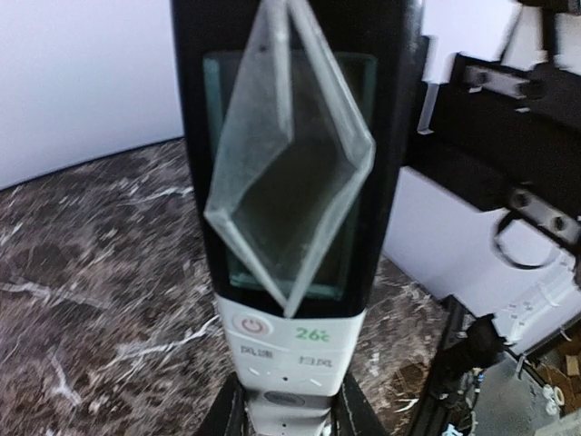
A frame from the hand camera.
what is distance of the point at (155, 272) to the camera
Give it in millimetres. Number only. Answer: 418
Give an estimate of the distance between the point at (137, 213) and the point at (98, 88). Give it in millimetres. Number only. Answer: 234
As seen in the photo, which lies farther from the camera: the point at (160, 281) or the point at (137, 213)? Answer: point at (137, 213)
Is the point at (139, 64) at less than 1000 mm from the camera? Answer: Yes.
